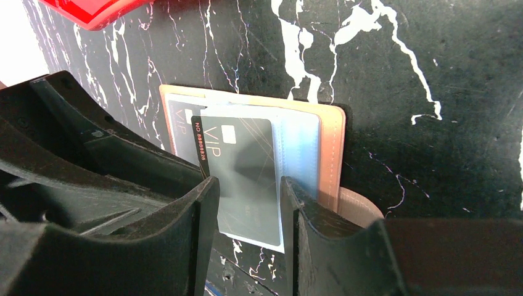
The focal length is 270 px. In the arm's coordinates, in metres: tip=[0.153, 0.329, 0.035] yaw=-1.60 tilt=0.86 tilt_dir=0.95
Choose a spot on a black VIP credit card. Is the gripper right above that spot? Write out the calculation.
Black VIP credit card: pixel (233, 140)
Going straight down, the gripper lands at: (259, 176)
Error right in the image: about -0.017 m
Error up in the image: about 0.020 m
Image right, in the arm's axes = (cos(yaw), sin(yaw)) = (cos(-1.60), sin(-1.60)) = (-0.029, -1.000)
Image up, in the arm's axes = (-sin(yaw), cos(yaw)) = (1.000, -0.029)
Move = error right * image right + error up * image up = -0.017 * (-0.029, -1.000) + 0.020 * (1.000, -0.029) = (0.020, 0.016) m
Target = tip + move = (0.153, 0.329) + (0.020, 0.016) = (0.173, 0.345) m
Distance to move = sqrt(0.020^2 + 0.016^2) = 0.026 m
Lined up (within 0.02 m)? 0.026 >= 0.02, so no
